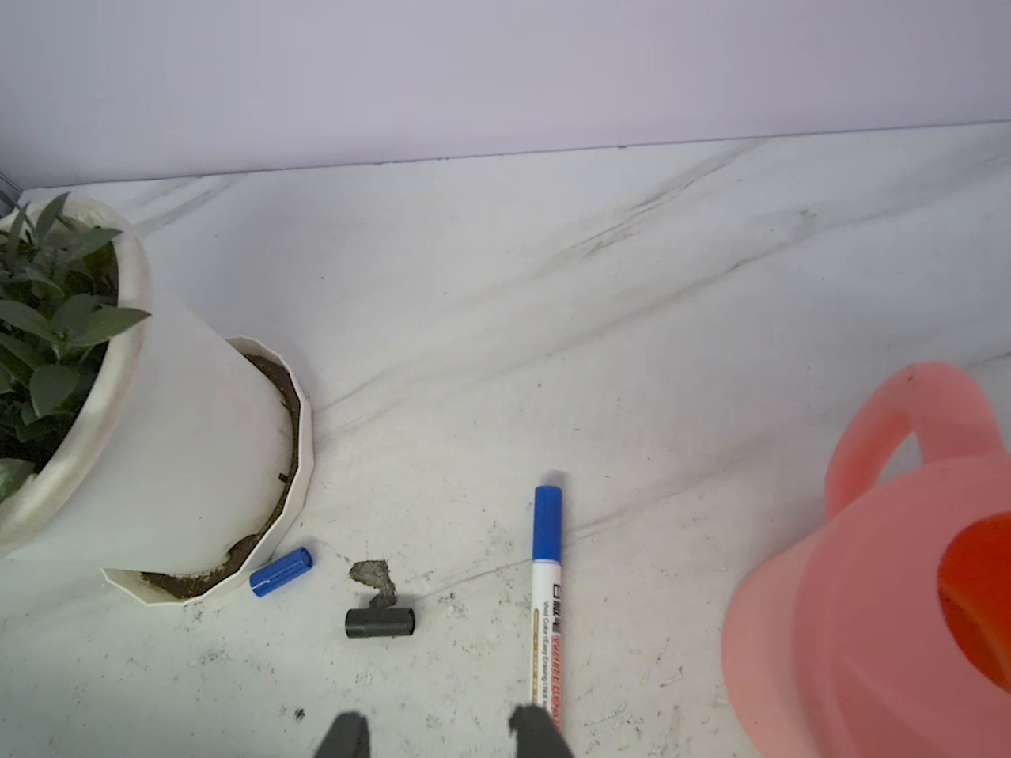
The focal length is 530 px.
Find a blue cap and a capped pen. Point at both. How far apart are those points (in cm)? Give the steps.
Blue cap: pixel (280, 571), depth ≈ 29.7 cm
Capped pen: pixel (545, 597), depth ≈ 24.4 cm
Difference across the image ≈ 13.7 cm
Depth difference = 29.7 - 24.4 = 5.3 cm
Total distance = sqrt(difference across the image^2 + depth difference^2) = sqrt(13.7^2 + 5.3^2) = 14.7 cm
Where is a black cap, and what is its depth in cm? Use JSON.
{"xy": [381, 623], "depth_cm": 26.9}
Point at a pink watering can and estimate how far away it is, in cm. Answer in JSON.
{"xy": [967, 670], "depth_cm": 11.1}
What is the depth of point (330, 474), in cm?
32.1
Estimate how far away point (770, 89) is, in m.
0.276
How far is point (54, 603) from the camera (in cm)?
36.2
